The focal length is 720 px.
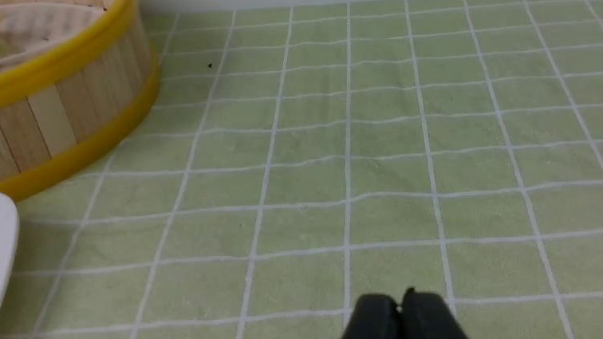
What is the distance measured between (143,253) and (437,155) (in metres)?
0.17

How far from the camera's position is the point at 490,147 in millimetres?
418

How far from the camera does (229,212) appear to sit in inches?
15.70

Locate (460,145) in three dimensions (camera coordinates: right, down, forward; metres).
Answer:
(0.094, -0.014, 0.421)

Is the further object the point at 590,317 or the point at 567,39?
the point at 567,39

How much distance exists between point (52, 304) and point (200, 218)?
83 millimetres

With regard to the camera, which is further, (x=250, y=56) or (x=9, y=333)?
(x=250, y=56)

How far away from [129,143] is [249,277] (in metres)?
0.15

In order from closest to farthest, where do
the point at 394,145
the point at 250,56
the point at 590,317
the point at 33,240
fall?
the point at 590,317 < the point at 33,240 < the point at 394,145 < the point at 250,56

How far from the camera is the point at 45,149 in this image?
433 mm

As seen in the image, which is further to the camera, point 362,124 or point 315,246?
point 362,124

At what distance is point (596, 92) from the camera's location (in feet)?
1.48

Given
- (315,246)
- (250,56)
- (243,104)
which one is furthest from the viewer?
(250,56)

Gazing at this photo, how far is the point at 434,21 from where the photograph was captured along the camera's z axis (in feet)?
1.85

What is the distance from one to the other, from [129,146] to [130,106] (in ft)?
0.10

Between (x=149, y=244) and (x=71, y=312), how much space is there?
51 millimetres

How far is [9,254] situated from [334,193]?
0.533 ft

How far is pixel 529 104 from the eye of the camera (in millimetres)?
448

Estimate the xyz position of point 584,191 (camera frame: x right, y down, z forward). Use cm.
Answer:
(15.0, 1.2, 37.3)

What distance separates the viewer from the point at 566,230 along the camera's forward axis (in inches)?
13.82

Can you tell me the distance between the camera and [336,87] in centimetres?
49.8

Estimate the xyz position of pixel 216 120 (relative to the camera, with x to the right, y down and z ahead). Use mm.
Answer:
(-55, -32, 480)

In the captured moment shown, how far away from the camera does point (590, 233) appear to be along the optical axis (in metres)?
0.35
